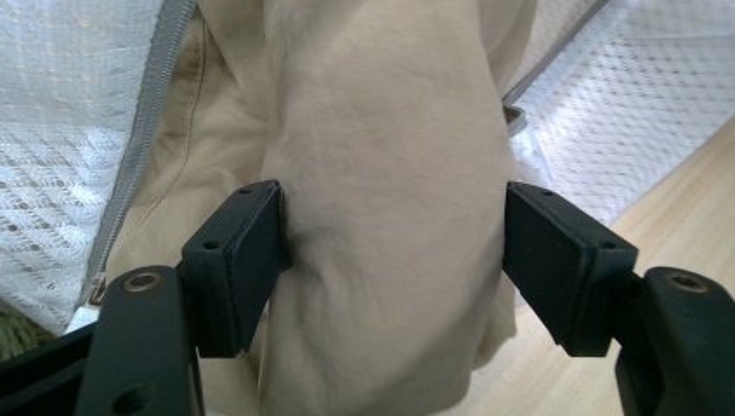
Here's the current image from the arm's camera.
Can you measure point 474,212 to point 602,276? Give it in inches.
Straight line: 1.1 in.
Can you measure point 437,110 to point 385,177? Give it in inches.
Straight line: 0.7 in.
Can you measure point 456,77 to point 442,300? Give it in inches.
Straight line: 1.9 in.
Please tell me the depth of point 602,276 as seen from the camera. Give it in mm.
Point 602,276 sits about 63 mm away.
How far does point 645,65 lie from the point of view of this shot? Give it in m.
0.207 m.
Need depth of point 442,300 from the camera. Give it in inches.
3.0 in or so.
